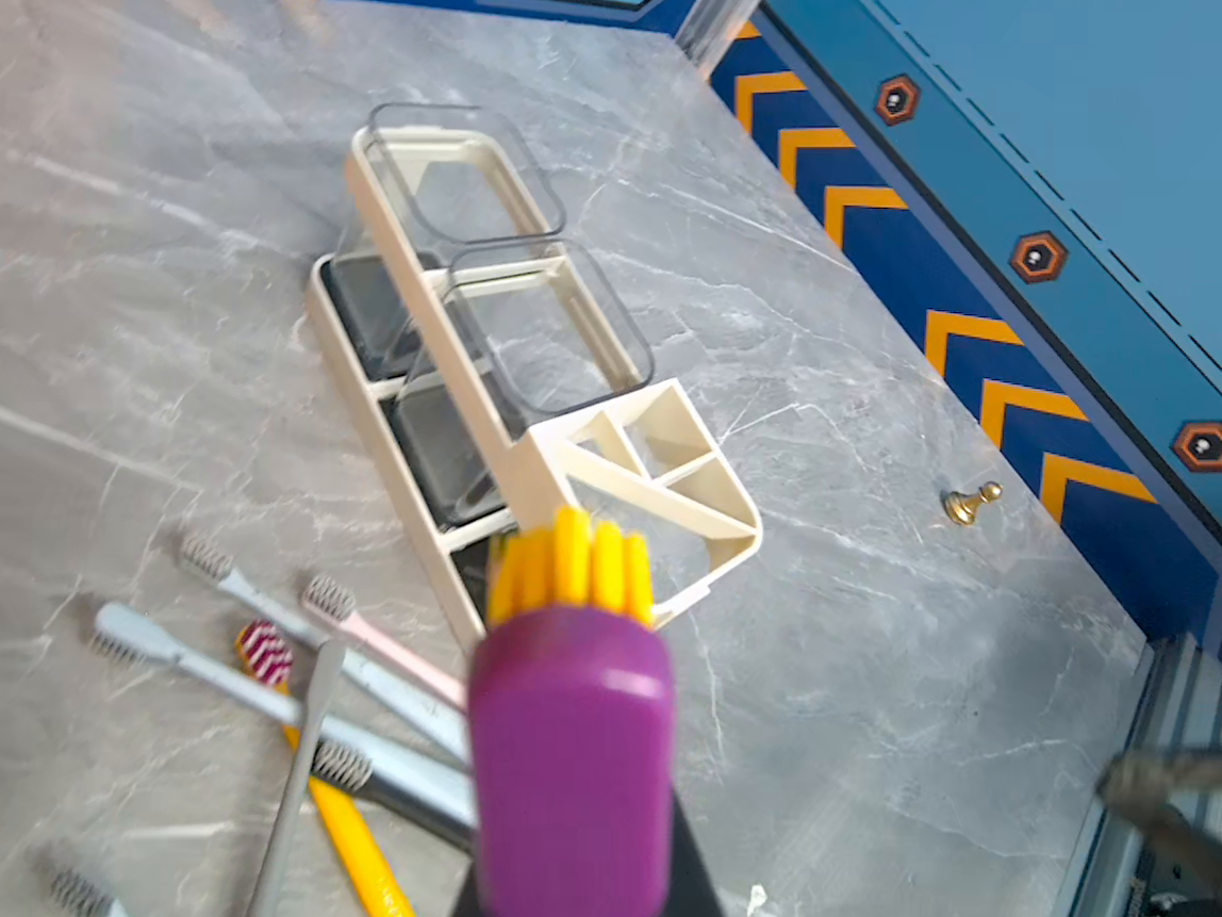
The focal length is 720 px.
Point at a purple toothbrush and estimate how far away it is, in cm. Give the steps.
Position in the image: (564, 848)
Opposite edges: (479, 810), (671, 810)
Size in pixels = 671 - 479 = 192 px
Real size ≈ 1.4 cm
Distance from the camera = focal length × real size / size in pixels = 720 × 1.4 / 192 = 5.2 cm
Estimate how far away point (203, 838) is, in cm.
23.8
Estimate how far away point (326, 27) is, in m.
0.505
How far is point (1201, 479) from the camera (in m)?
0.610
